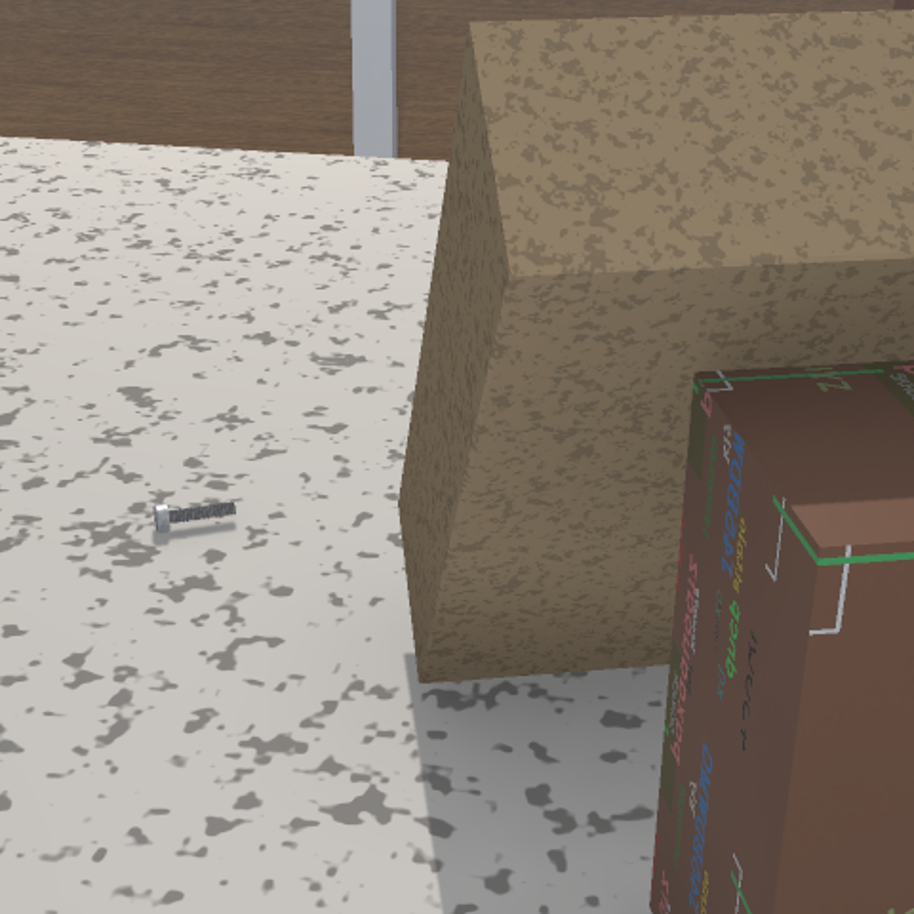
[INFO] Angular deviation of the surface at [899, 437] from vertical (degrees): 90°
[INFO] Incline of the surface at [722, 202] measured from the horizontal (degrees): 35°
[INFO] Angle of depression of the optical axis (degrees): 27°
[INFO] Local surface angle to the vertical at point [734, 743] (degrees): 0°
